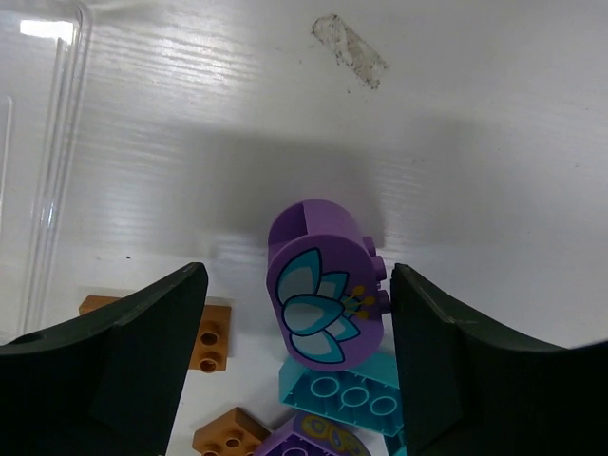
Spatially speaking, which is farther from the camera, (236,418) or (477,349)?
(236,418)

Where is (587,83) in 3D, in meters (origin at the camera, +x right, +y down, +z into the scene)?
(0.105, -0.055, 0.137)

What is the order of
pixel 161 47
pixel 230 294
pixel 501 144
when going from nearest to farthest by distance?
pixel 161 47
pixel 501 144
pixel 230 294

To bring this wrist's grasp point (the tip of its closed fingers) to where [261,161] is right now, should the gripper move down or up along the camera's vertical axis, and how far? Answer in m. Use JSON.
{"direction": "up", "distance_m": 0.043}

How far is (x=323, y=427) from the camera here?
19.4 cm

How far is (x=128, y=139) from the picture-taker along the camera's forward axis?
0.136 m

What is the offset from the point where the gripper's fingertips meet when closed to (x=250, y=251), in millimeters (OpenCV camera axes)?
(-17, -8, 10)

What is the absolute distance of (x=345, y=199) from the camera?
0.497ft

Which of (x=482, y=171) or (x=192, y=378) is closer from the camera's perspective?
(x=482, y=171)

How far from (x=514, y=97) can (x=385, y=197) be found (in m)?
0.060

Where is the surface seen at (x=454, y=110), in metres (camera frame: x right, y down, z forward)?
(0.056, -0.045, 0.139)

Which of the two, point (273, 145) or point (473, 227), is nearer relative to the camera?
point (273, 145)

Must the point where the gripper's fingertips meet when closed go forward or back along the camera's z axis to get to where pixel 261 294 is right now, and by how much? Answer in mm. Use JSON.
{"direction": "forward", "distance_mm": 20}

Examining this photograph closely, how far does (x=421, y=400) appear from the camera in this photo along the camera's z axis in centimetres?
10.0

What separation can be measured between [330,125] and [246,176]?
1.46 inches

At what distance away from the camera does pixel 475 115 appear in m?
0.140

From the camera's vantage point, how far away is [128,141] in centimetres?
13.6

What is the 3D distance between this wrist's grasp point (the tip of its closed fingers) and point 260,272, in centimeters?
2.0

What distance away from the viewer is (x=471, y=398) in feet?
0.221

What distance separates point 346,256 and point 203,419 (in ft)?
0.458

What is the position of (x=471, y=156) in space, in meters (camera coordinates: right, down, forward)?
(0.066, -0.030, 0.147)

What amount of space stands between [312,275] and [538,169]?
0.341 feet

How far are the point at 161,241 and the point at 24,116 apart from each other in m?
0.065

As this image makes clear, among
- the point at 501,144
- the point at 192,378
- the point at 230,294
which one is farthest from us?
the point at 192,378

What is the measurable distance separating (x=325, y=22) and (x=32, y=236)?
0.140 m

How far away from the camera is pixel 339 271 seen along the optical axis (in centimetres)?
12.8

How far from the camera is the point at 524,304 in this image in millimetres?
182
